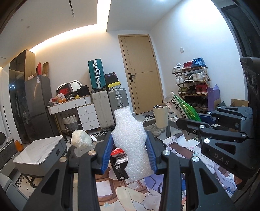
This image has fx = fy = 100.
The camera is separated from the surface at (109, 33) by 79.1 inches.
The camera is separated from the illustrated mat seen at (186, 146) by 13.1 inches.
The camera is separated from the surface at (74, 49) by 72.8 inches.
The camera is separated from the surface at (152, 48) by 93.4 inches.
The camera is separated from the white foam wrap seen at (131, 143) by 4.0 inches.
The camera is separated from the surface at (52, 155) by 23.5 inches.
